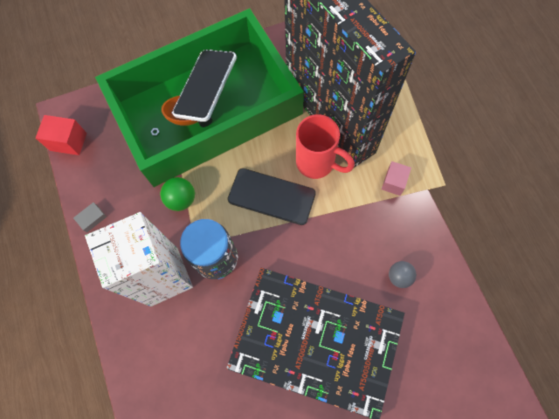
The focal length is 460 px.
- Between pixel (376, 113) and the ball at (402, 274), what's the distance?
- ~250 mm.
- Between pixel (162, 284) and the jar at (209, 249), what's the distance?
- ~83 mm.
- Between pixel (307, 338) and the phone at (272, 196), what's the distance?
- ~243 mm.
- Between pixel (45, 170) and the mug at (319, 140), what's the distance?
- ~1197 mm.
